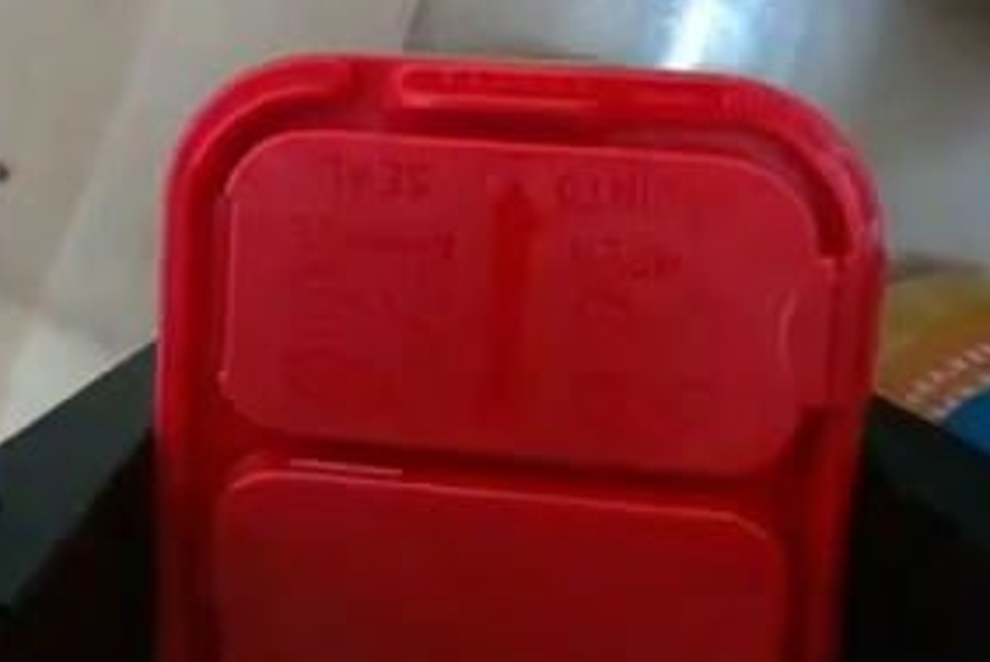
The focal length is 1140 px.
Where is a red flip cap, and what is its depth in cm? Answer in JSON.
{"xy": [519, 404], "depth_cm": 7.2}
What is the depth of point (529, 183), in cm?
7.1
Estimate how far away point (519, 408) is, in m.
0.072
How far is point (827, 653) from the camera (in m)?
0.075
